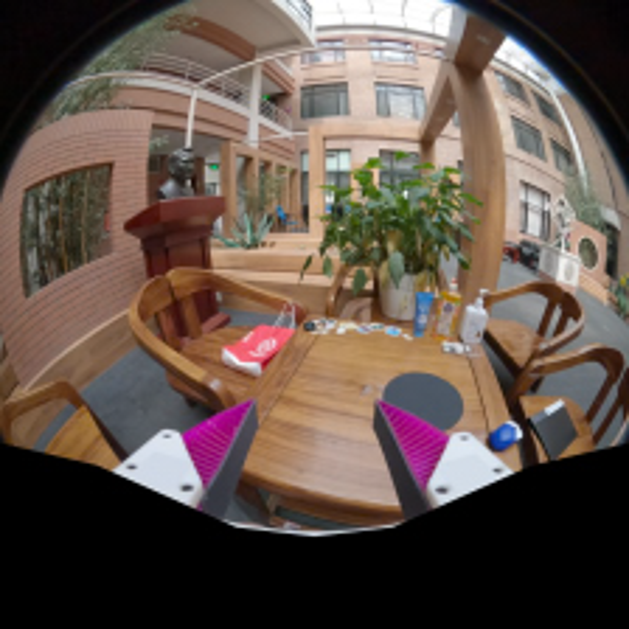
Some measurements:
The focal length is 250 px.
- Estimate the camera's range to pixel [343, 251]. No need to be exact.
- 1.3 m.
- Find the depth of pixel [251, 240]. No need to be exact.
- 3.1 m.
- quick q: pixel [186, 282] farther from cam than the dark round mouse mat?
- Yes.
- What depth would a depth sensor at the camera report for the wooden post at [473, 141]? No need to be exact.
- 1.2 m.
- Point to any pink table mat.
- Can't see any pink table mat.
